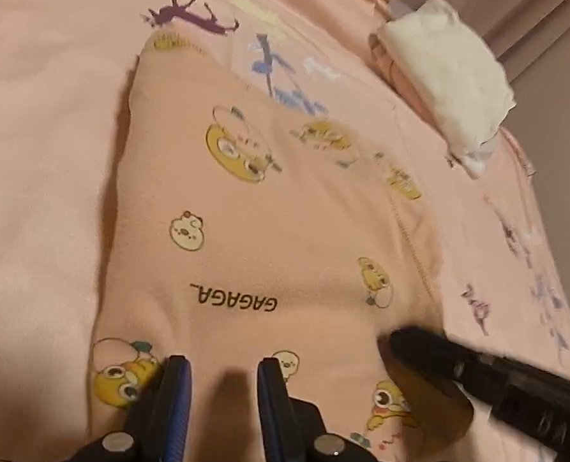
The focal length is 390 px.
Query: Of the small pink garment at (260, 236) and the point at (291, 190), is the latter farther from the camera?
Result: Yes.
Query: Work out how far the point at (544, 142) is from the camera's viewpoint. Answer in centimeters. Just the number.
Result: 134.5
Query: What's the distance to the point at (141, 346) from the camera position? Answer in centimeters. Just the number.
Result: 11.2
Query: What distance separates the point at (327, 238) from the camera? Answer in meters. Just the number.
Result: 0.181
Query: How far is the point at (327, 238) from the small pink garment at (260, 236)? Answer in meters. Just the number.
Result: 0.040
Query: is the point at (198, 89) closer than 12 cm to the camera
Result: No.
